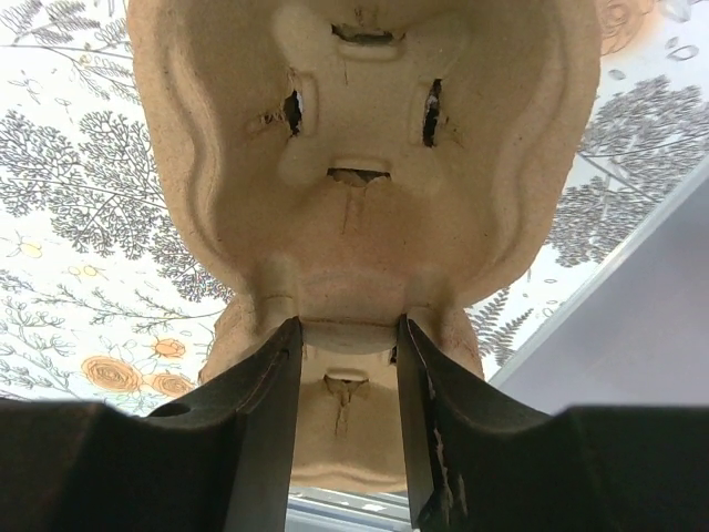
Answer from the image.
1. Please verify whether the lens is less than 0.03m from the point at (451, 502).
A) Yes
B) No
B)
2. The point at (660, 24) is how far from the point at (554, 269)?
A) 0.11m
B) 0.01m
C) 0.02m
D) 0.05m
A)
3. What depth does the camera see the point at (442, 447) at?
A) 0.07m
B) 0.15m
A)
4. Quick one: the point at (660, 24) or the point at (554, 269), which is farther out from the camera?
A) the point at (660, 24)
B) the point at (554, 269)
B)
